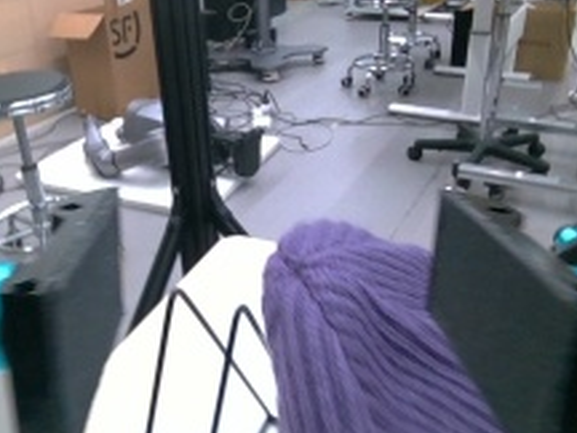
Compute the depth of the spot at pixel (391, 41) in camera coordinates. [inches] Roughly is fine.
140
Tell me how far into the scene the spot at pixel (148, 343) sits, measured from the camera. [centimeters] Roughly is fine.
49
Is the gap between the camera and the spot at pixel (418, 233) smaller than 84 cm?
No
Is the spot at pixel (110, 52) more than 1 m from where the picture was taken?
Yes
